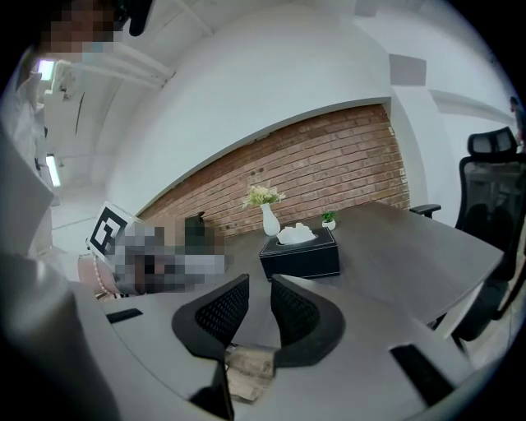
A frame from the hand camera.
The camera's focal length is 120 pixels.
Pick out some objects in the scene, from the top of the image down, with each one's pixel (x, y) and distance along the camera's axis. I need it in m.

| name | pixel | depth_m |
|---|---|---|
| small green potted plant | [329, 222] | 0.532 |
| white flower vase | [271, 227] | 0.748 |
| black tissue box | [318, 257] | 0.277 |

